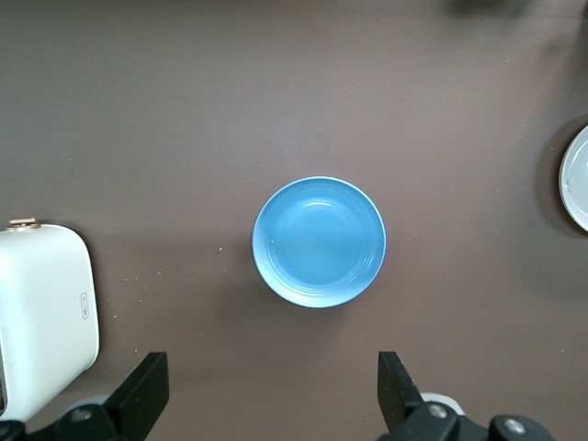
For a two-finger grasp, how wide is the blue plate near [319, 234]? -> I'd say 19.7 centimeters.
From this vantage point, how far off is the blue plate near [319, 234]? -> That's 54.6 centimeters.
